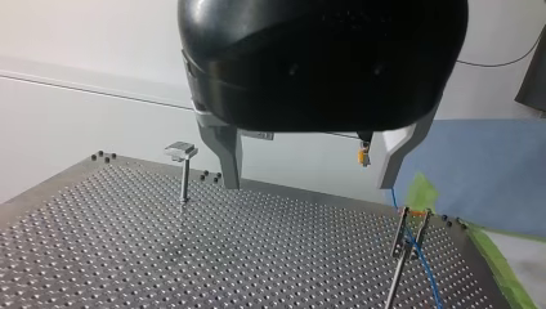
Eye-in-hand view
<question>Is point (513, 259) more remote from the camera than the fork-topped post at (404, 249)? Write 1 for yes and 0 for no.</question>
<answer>1</answer>
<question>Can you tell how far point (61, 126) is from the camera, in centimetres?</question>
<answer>Approximately 139 cm.</answer>
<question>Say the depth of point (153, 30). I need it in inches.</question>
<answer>It's roughly 59 in from the lens.</answer>
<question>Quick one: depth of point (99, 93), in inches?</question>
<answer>It's 52 in away.</answer>
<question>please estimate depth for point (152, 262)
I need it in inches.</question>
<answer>Its depth is about 21 in.</answer>
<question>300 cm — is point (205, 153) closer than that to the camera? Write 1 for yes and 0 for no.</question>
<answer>1</answer>
